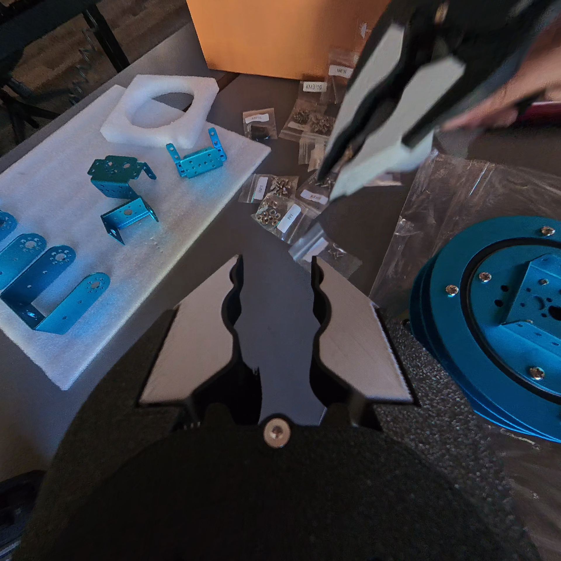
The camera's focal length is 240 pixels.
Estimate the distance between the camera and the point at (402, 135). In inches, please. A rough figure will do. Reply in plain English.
In this image, the depth of the point at (402, 135) is roughly 6 inches.

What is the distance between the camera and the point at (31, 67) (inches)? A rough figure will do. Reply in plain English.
The point at (31, 67) appears at a camera distance of 71 inches.

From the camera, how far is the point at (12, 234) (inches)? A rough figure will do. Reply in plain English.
The depth of the point at (12, 234) is 10 inches.

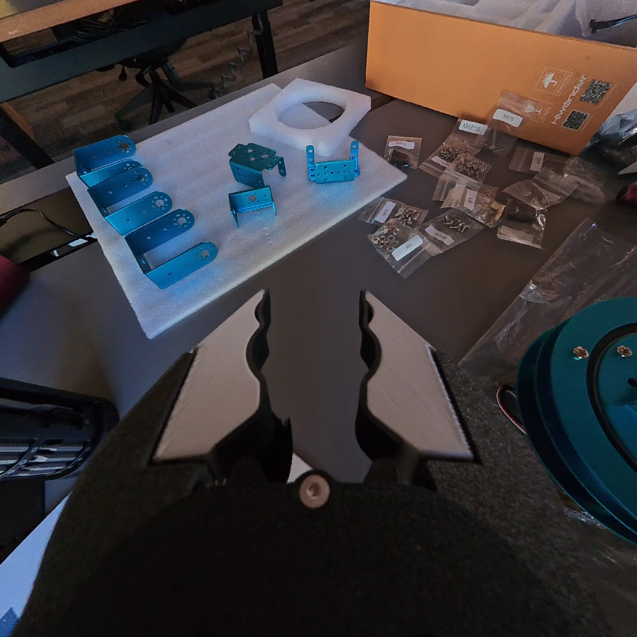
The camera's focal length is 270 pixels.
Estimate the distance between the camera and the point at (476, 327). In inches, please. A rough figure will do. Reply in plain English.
In this image, the depth of the point at (476, 327) is roughly 9 inches.

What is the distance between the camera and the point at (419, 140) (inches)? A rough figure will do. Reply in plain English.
The point at (419, 140) appears at a camera distance of 13 inches.

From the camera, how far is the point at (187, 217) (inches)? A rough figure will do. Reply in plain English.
The depth of the point at (187, 217) is 11 inches.

